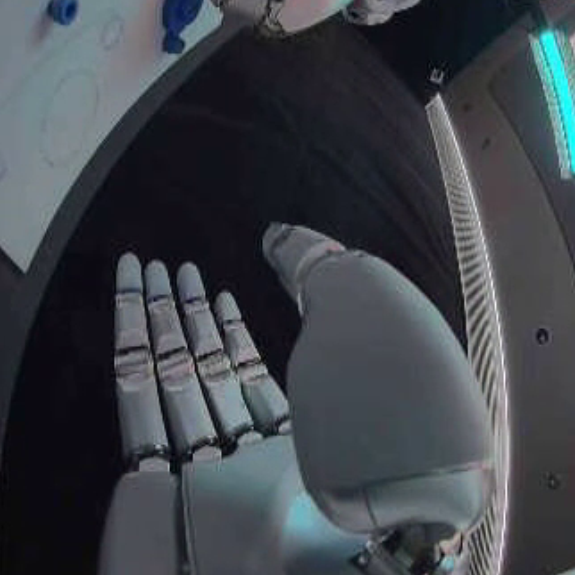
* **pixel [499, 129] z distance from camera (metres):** 1.52
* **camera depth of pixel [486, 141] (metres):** 1.65
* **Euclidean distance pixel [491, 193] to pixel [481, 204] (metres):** 0.13
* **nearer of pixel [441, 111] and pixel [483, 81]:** pixel [483, 81]
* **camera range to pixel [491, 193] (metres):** 1.55
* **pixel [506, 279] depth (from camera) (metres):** 1.33
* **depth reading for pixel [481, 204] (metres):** 1.65
